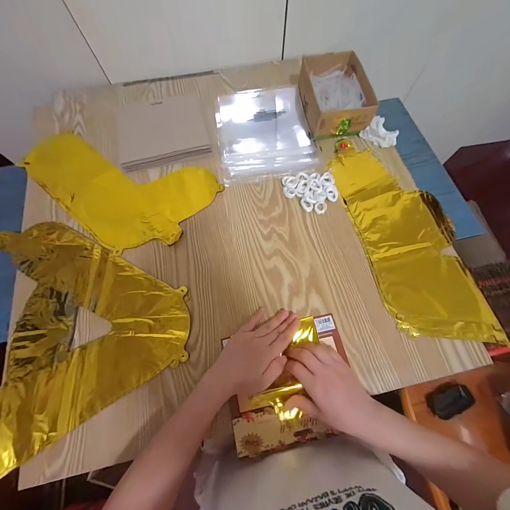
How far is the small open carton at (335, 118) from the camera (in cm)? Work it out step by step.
Opposite edges: (338, 52), (338, 136)
True size ≈ 19.0 cm
Size in pixels = 136 - 52 = 84 px
Focal length ≈ 240 px
Depth = focal length × true size / size in pixels = 240 × 19.0 / 84 = 54.3 cm
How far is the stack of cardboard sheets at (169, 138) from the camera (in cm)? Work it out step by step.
Opposite edges: (117, 140), (204, 123)
True size ≈ 20.2 cm
Size in pixels = √((204 - 117)² + (140 - 123)²) = 89 px
Depth = focal length × true size / size in pixels = 240 × 20.2 / 89 = 54.5 cm
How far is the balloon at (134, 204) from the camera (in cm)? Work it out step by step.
Opposite edges: (25, 157), (210, 204)
True size ≈ 40.6 cm
Size in pixels = √((210 - 25)² + (204 - 157)²) = 191 px
Depth = focal length × true size / size in pixels = 240 × 40.6 / 191 = 51.0 cm
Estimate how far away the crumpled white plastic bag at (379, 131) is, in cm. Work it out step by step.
Opposite edges: (370, 122), (395, 145)
True size ≈ 7.4 cm
Size in pixels = √((395 - 370)² + (145 - 122)²) = 34 px
Depth = focal length × true size / size in pixels = 240 × 7.4 / 34 = 52.2 cm
